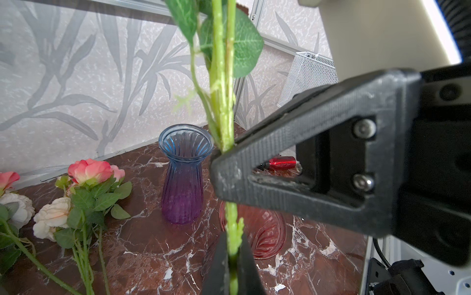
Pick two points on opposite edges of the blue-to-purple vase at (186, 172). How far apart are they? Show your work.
True size ≈ 22.8 cm
Opposite edges: (184, 123), (189, 222)
Apparent size = √((189 - 184)² + (222 - 123)²) = 99 px
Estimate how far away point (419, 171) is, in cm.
6.7
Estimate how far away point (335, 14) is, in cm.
9.1
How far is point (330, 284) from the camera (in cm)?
39.8
